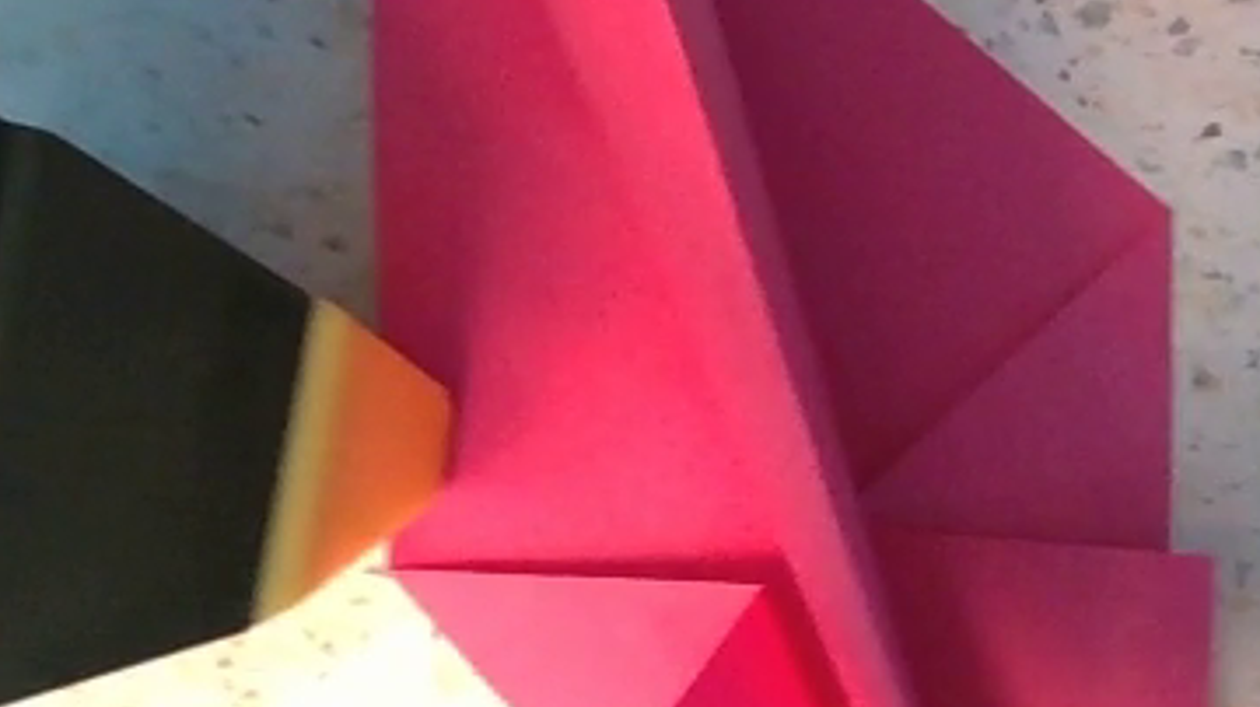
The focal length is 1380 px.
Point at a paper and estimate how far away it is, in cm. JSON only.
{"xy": [789, 313], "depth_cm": 15.2}
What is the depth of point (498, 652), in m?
0.179
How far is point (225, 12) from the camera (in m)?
0.205
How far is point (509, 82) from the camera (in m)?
0.185
